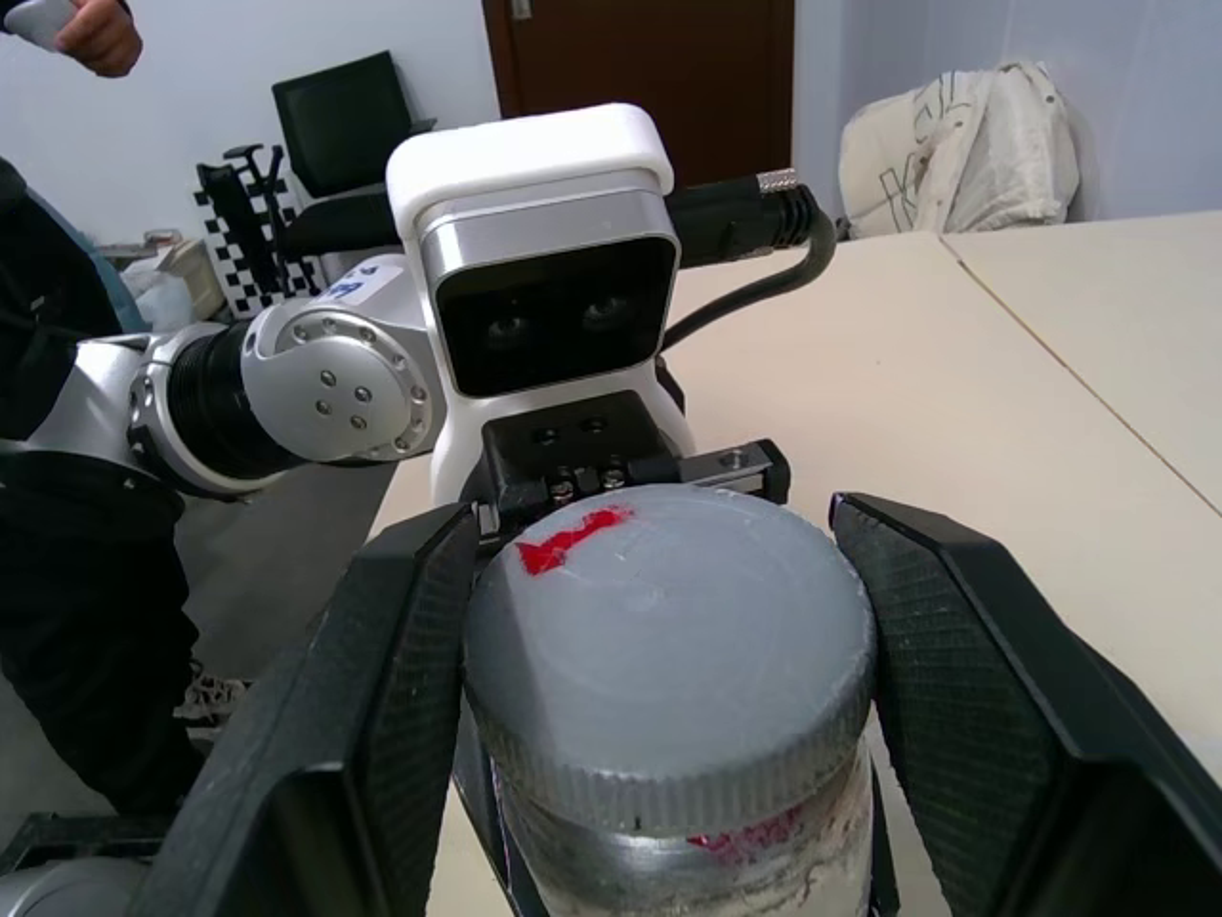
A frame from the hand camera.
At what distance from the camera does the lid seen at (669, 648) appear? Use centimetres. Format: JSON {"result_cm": 8.1}
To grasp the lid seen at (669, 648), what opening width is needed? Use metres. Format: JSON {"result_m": 0.044}
